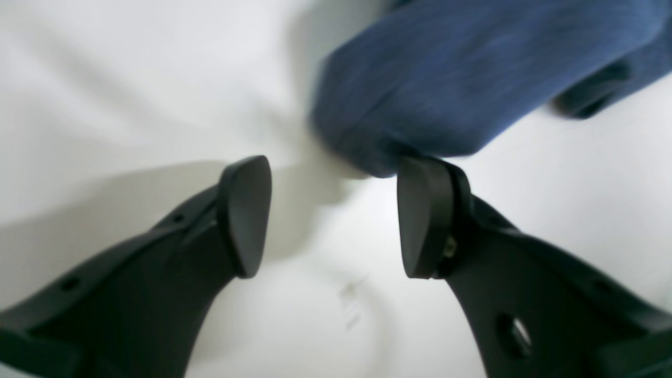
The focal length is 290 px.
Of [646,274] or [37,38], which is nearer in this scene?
[37,38]

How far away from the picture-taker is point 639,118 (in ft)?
0.56

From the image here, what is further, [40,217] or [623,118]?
[623,118]

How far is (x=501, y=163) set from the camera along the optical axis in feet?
0.53

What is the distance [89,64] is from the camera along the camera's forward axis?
0.11 m

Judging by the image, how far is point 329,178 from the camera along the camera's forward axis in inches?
5.53

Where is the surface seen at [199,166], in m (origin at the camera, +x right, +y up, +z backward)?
(-0.064, 0.012, -0.128)

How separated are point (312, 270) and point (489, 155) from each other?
0.381 feet

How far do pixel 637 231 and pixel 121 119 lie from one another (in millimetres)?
305

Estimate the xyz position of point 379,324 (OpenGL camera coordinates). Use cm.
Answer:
(2.1, -7.4, -16.0)

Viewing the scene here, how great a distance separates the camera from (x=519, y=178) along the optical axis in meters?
0.17

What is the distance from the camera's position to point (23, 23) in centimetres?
10.6

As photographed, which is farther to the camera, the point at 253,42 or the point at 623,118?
the point at 623,118

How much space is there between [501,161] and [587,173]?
60mm

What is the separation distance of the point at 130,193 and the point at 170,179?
0.060ft

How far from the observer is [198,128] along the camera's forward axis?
0.12 metres

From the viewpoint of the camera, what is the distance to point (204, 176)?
13.0cm

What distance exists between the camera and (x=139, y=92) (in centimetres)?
11.7

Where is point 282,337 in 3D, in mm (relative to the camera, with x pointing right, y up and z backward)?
(-32, -77, -151)

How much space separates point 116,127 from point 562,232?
247mm

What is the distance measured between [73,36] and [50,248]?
0.296ft
